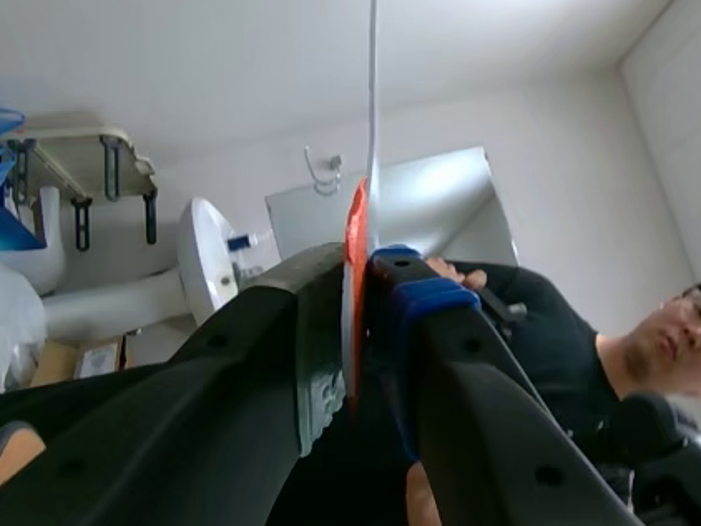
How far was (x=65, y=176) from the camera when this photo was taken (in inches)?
88.55

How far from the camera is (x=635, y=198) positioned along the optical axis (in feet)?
8.322

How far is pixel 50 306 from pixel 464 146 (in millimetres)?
1617

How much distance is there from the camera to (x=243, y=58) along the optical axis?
6.539 feet

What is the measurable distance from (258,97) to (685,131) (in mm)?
1534

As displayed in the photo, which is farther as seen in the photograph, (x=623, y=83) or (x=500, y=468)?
(x=623, y=83)

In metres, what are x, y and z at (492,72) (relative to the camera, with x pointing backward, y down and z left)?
(-2.434, -0.733, -0.544)

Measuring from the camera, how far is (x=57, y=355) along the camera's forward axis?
2152 millimetres

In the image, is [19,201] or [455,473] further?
[19,201]

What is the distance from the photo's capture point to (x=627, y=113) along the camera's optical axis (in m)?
2.576

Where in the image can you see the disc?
[374, 90]

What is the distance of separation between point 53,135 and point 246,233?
0.813m

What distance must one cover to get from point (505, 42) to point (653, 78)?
0.632 m

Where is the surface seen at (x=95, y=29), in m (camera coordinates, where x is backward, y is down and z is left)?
(-1.704, -0.594, 0.641)

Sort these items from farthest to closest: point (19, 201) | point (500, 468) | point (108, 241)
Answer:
1. point (108, 241)
2. point (19, 201)
3. point (500, 468)

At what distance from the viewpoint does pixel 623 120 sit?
257.3cm

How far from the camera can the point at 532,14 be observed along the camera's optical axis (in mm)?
2068

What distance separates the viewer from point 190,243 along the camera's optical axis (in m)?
2.202
